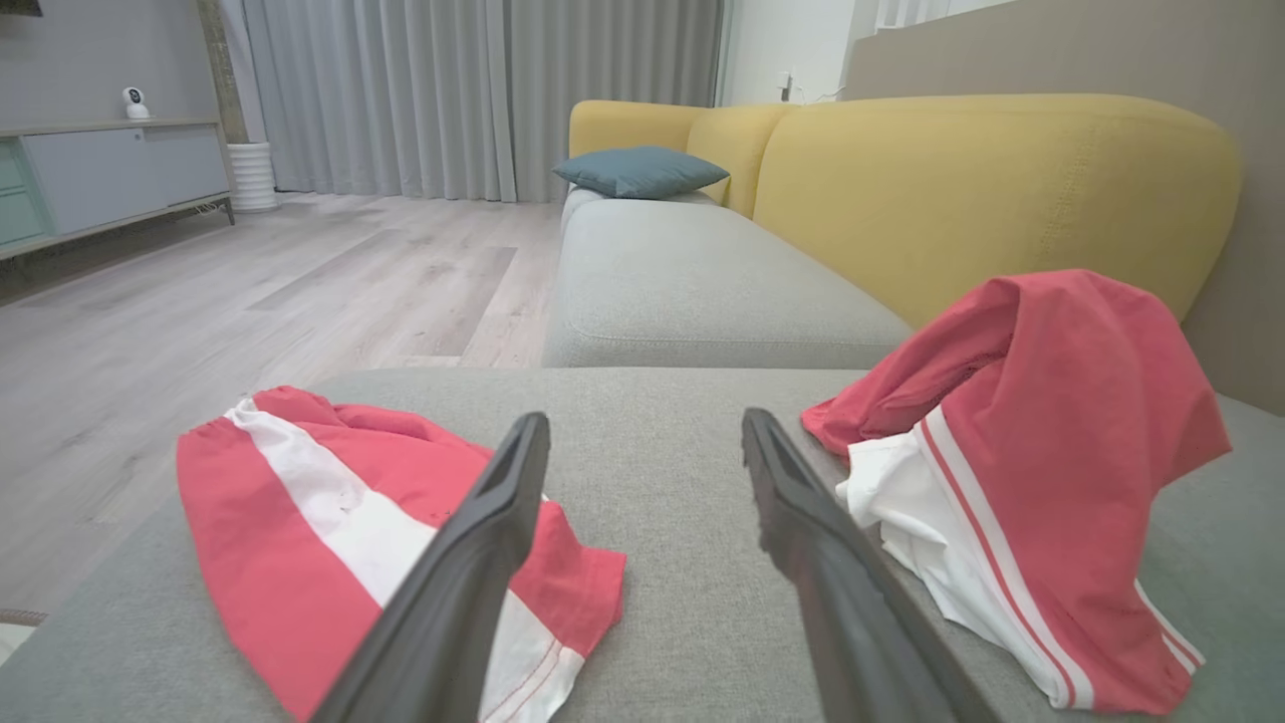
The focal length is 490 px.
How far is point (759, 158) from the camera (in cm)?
160.6
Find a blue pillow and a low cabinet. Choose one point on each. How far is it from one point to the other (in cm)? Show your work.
Blue pillow: at (638, 170), depth ~ 164.3 cm
Low cabinet: at (100, 180), depth ~ 166.8 cm
Gap in the image plane ~ 196.8 cm
Depth gap = 166.8 - 164.3 = 2.5 cm
Straight-line distance = sqrt(gap in the image plane**2 + depth gap**2) = sqrt(196.8**2 + 2.5**2) = 196.8 cm
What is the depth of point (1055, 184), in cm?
57.9
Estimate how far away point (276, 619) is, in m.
0.206
